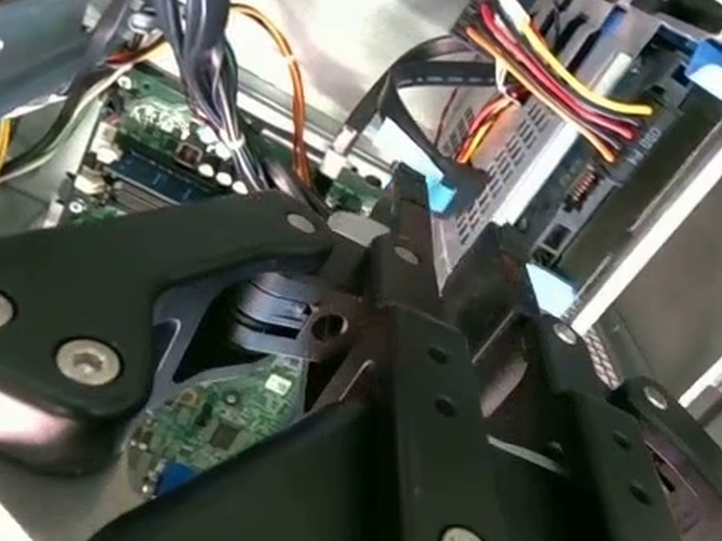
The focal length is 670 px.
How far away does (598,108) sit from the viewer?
0.172 m

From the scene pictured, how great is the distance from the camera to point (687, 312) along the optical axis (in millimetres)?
253

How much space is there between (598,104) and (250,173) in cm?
14.4

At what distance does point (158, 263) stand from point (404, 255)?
0.158 feet

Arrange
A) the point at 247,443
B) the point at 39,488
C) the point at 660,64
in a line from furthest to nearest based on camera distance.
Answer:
the point at 247,443 > the point at 660,64 > the point at 39,488

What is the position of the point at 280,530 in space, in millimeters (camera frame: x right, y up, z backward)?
(-8, -25, -65)

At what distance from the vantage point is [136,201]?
1.080 feet

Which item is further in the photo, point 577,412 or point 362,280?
point 362,280

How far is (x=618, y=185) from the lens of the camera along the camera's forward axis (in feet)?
0.609

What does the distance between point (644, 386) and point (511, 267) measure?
36 millimetres

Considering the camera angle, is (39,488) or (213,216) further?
(213,216)

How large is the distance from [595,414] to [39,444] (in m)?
0.070

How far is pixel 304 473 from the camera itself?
73 mm

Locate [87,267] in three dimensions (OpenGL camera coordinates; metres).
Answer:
(-0.033, 0.000, -0.082)

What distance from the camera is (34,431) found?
0.065 m

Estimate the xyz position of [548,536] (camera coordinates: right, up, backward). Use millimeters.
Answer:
(22, -32, -78)

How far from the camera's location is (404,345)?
9.0cm

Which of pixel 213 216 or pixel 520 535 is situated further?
pixel 213 216

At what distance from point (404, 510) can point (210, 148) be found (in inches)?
11.21

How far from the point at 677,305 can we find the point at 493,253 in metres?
0.156

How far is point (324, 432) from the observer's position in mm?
79

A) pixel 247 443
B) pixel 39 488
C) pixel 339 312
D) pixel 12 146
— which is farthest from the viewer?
pixel 247 443

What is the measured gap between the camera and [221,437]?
417mm
